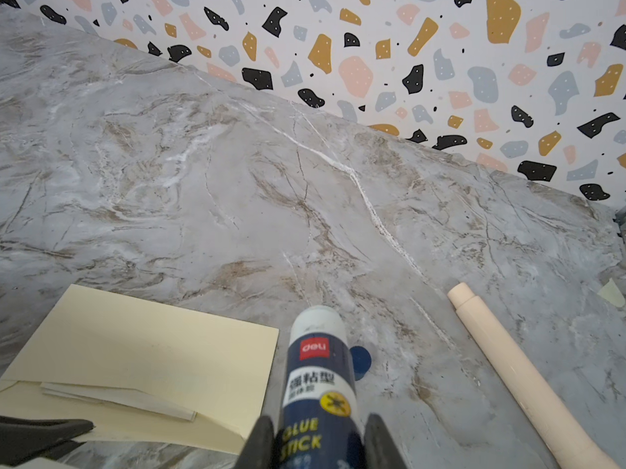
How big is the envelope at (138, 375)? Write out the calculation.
True size: about 22.5 cm
Edge pixels: (21, 350), (262, 402)
Size in the image = sqrt((262 - 21)^2 + (402 - 350)^2) = 247 px
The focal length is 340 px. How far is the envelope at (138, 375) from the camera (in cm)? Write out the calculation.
Depth = focal length * true size / size in the image = 340 * 22.5 / 247 = 31.0 cm
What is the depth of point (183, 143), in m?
0.482
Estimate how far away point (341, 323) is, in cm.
13.8
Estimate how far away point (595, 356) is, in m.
0.387
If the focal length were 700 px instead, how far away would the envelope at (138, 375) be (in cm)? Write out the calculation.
Depth = focal length * true size / size in the image = 700 * 22.5 / 247 = 63.8 cm
